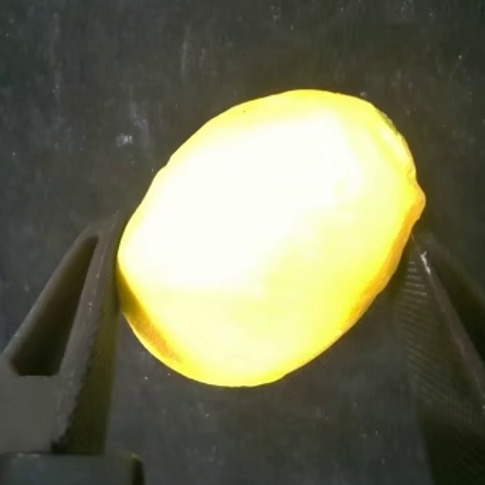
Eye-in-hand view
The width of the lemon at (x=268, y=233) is 76 millimetres.
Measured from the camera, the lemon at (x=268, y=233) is 93 millimetres away.
